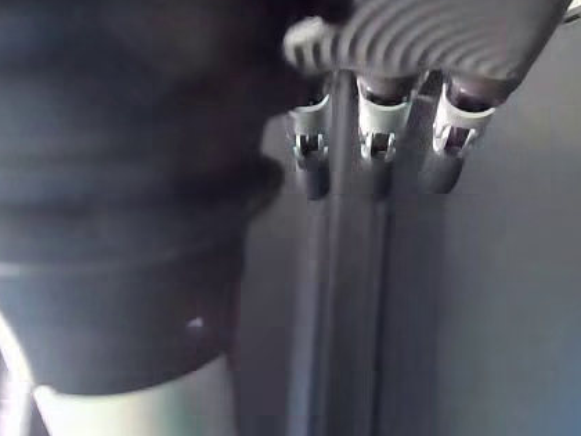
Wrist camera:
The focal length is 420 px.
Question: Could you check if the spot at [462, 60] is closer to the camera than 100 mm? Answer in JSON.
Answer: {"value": true}

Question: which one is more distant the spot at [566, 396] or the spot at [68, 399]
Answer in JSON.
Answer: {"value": "spot at [566, 396]"}

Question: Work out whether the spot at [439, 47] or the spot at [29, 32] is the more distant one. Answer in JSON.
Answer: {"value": "spot at [439, 47]"}

